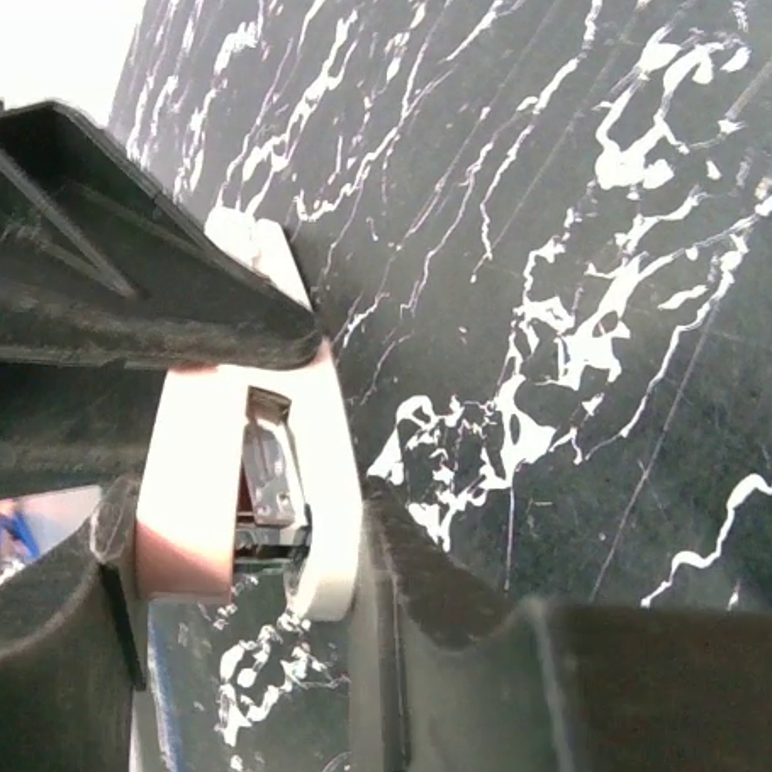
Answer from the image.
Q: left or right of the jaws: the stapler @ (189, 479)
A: Left, no doubt.
